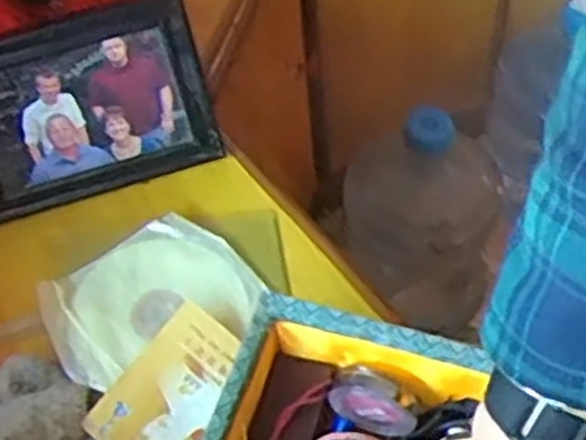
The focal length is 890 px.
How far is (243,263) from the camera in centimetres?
60.6

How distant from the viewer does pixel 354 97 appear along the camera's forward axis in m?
1.242

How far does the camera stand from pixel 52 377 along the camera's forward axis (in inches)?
22.26

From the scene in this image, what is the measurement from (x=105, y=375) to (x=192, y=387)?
0.188 feet

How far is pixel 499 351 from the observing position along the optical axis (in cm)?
37.1

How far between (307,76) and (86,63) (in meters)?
0.550

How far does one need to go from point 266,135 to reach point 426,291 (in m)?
0.305

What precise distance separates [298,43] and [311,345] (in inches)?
25.58

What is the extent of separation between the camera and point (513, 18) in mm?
1303

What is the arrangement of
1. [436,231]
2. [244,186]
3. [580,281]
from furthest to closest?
[436,231]
[244,186]
[580,281]

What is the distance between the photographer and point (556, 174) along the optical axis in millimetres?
333

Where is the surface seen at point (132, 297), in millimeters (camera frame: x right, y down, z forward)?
(-108, 52, 600)

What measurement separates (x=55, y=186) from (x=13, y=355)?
0.435 ft

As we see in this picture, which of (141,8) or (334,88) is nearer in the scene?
(141,8)

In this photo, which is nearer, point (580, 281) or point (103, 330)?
point (580, 281)

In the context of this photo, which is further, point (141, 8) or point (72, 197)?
point (72, 197)

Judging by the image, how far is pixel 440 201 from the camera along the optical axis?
112.9 centimetres

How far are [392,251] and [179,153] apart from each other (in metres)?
0.536

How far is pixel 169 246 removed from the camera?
61.9cm

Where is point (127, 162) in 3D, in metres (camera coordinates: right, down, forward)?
(-0.123, -0.043, 0.661)

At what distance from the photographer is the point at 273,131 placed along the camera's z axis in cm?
116.8

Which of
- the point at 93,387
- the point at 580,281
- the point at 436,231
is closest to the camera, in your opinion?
the point at 580,281

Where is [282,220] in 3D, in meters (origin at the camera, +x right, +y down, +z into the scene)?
(-0.007, 0.000, 0.633)
